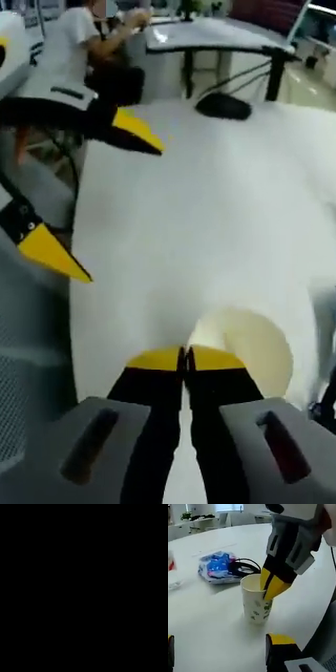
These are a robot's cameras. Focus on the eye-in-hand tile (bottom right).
The white paper cup located at [254, 609] — depth? Answer in a sentence.
The photo places the white paper cup located at [254, 609] at a depth of 20.7cm.
Of the round white table located at [205, 630] and the blue packet located at [218, 566], which lies nearer to the camera? Answer in a sentence.
Depth-wise, of the round white table located at [205, 630] and the blue packet located at [218, 566], the nearer is the round white table.
How far would I have to move to get from the round white table located at [205, 630] to the blue packet located at [218, 566] in a straight line? Answer in a sentence.
The 3D distance between the round white table located at [205, 630] and the blue packet located at [218, 566] comes to 22.2cm.
Would the spot at pixel [209, 562] be farther from the viewpoint than the spot at pixel [225, 655]?
yes
Find the real distance, not the image one, between the white paper cup located at [254, 609] and the spot at pixel [210, 504]. Answer in a sentence.
A straight line from the white paper cup located at [254, 609] to the spot at pixel [210, 504] would be 513.6cm long.
